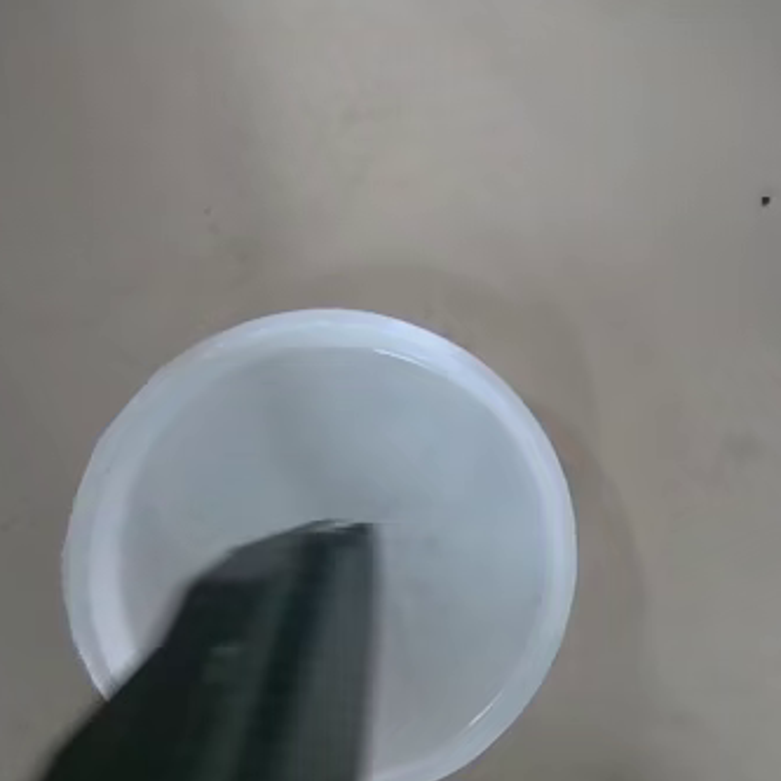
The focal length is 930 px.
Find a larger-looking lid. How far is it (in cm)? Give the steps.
Location: (432, 463)
Opposite edges: (99, 441), (561, 637)
Apparent size = sqrt((561 - 99)**2 + (637 - 441)**2) = 502 px
Actual size ~ 6.6 cm
Depth = focal length * actual size / apparent size = 930 * 6.6 / 502 = 12.2 cm
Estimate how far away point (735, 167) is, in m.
0.133
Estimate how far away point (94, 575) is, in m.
0.118
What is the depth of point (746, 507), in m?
0.126
